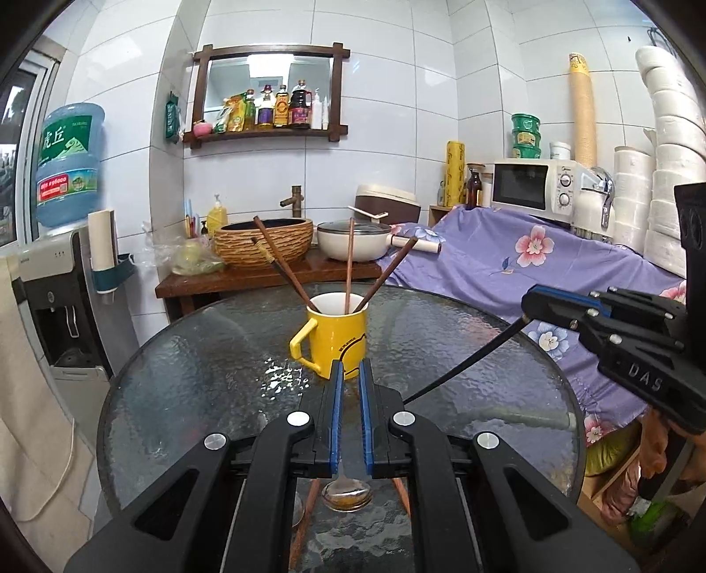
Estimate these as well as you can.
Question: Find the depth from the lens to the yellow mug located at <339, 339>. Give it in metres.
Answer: around 0.354 m

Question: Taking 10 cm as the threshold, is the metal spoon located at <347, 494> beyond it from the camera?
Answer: yes

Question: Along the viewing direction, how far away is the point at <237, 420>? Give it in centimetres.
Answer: around 29.3 cm

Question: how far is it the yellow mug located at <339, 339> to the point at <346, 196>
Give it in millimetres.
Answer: around 1095 mm

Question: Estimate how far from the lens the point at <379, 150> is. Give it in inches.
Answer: around 49.4 in

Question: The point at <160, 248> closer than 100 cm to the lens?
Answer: yes

